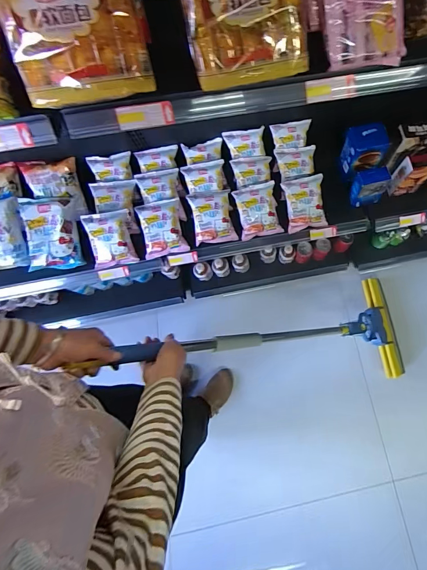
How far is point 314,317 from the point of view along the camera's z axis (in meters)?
1.38

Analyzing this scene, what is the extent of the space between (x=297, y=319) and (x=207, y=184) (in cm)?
70.2

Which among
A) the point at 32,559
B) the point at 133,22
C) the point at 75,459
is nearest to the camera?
the point at 32,559

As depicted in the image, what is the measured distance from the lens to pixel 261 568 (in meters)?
1.79

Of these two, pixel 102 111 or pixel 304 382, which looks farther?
pixel 304 382

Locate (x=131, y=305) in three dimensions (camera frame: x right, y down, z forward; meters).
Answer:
(-0.302, 0.055, 1.423)

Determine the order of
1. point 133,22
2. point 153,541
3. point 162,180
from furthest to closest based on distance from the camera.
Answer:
point 162,180, point 133,22, point 153,541

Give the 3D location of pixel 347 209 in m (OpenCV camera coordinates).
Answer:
(0.446, -0.251, 1.005)

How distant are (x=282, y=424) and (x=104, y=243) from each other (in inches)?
37.45

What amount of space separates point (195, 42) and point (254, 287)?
1010 millimetres

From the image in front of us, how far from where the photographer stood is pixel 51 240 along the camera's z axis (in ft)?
3.55

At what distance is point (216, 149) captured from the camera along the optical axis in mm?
1027

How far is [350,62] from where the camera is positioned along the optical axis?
44.8cm

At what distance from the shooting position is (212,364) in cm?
144.6

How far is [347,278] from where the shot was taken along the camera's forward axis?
4.436 feet

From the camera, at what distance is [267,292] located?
1.44 m

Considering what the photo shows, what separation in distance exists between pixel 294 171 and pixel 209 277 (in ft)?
1.81

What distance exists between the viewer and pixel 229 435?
1446mm

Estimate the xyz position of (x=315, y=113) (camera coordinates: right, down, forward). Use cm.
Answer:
(32.6, -54.7, 92.6)

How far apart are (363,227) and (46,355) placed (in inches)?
35.88

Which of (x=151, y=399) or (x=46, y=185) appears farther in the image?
(x=46, y=185)

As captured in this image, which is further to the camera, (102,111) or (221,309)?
(221,309)

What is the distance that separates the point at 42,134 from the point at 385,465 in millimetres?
1470
